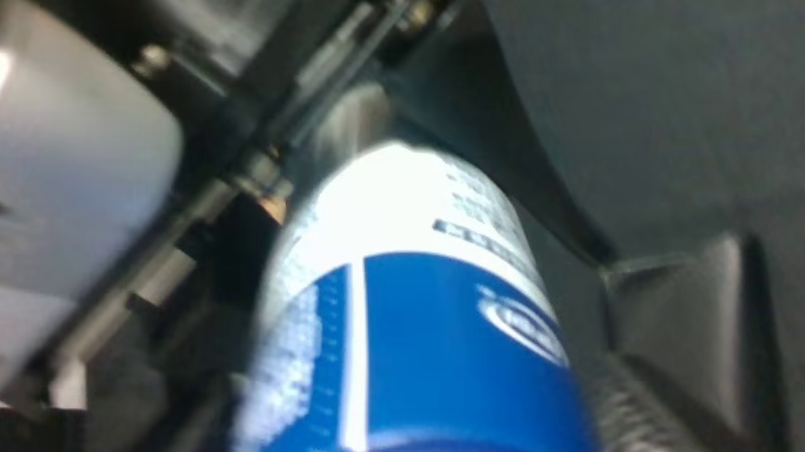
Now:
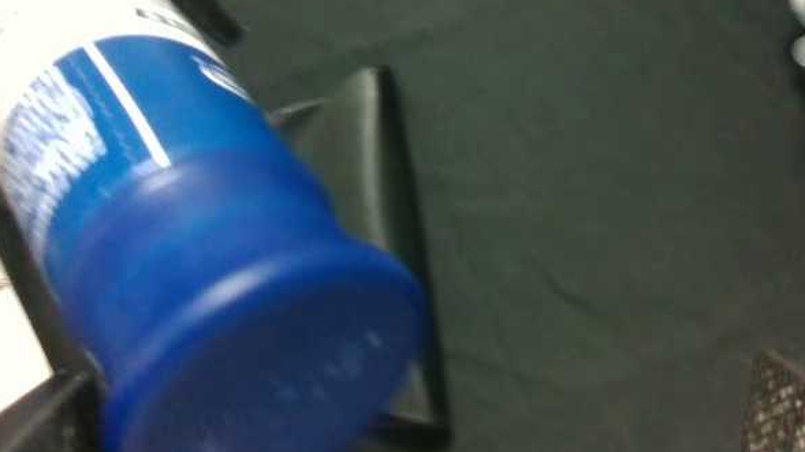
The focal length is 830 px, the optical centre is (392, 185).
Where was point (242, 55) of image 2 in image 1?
[582, 202]
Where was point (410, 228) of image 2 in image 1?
[773, 434]
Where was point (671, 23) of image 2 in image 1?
out of view
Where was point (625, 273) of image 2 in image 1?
out of view
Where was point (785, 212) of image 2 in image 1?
out of view
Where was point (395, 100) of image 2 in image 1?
[763, 274]
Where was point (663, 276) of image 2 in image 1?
out of view
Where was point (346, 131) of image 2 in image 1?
[699, 307]
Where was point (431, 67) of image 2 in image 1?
out of view
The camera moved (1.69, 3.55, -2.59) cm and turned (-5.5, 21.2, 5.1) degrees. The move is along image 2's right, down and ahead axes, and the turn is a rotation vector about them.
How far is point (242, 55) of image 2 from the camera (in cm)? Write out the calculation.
Same point in image 1: (582, 202)
Lens distortion: small
With the camera's turn undone = (582, 202) rotated by (5.5, -21.2, -5.1) degrees = (268, 119)
Shift in y = 119 − 55 = 64 px
Pixels from centre = 119 − 185 = -66 px
Depth = (focal length × move down − pixels from centre × move ahead) / shift = (830 × 3.55 − (-66) × (-2.59)) / 64 = (2946.5 − 170.94) / 64 = 2775.56 / 64 = 43.4 cm
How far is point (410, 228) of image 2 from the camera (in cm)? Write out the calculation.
Same point in image 1: (773, 434)
Lens distortion: small
With the camera's turn undone = (773, 434) rotated by (5.5, -21.2, -5.1) degrees = (453, 312)
Shift in y = 312 − 228 = 84 px
Pixels from centre = 312 − 185 = 127 px
Depth = (focal length × move down − pixels from centre × move ahead) / shift = (830 × 3.55 − 127 × (-2.59)) / 84 = (2946.5 − (-328.93)) / 84 = 3275.43 / 84 = 39.0 cm
